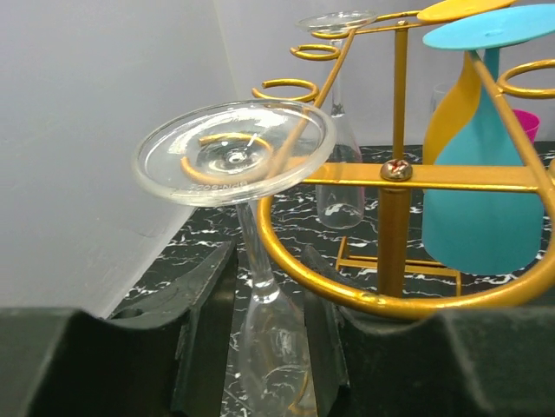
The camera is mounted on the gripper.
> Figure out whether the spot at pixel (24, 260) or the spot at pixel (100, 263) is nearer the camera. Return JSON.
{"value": "spot at pixel (24, 260)"}
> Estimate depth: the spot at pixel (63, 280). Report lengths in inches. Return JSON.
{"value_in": 19.7}
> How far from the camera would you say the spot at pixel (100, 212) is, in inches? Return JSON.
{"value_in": 21.9}
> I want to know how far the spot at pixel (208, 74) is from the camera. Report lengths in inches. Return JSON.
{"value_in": 32.1}
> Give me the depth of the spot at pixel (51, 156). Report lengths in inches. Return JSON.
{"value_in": 19.1}
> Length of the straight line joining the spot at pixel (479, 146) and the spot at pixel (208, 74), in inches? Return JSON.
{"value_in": 28.4}
